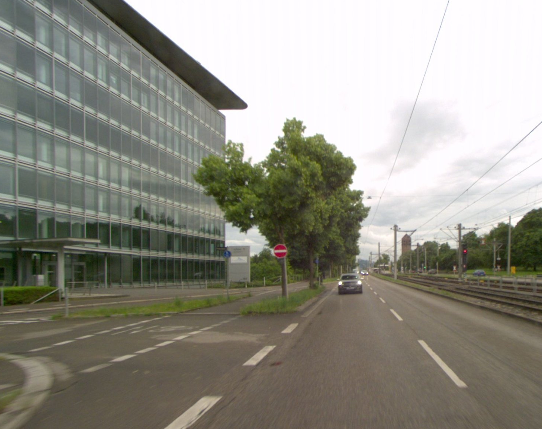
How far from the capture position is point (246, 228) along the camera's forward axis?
14981 millimetres

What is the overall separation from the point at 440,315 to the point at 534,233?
77.9 metres

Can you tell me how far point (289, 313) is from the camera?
1277cm

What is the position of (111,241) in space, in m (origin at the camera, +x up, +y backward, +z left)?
(-3.40, -42.07, 16.57)

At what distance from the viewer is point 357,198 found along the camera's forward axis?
25864 millimetres

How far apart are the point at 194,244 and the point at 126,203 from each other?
39.9 feet

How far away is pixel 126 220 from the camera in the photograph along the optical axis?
44.3m

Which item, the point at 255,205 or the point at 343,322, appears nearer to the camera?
the point at 343,322

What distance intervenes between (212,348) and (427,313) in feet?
21.5

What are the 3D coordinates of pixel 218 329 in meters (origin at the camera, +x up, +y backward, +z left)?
(-3.63, -10.93, 1.58)

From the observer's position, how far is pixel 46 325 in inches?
585

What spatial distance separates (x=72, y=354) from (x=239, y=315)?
6.12 meters

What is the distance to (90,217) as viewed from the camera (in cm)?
4027

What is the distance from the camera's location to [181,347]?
857cm

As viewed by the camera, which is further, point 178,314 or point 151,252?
point 151,252

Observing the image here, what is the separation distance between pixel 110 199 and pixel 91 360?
37.5 meters

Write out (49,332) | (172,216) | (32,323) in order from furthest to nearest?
(172,216)
(32,323)
(49,332)

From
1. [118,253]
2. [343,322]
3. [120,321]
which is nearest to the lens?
[343,322]

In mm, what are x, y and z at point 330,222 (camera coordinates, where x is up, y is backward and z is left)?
(-528, -24204, -4376)

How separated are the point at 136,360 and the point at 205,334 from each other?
2901 millimetres

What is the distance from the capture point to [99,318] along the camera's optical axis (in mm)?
15685

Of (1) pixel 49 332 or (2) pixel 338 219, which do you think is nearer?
(1) pixel 49 332

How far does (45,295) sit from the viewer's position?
24461 mm
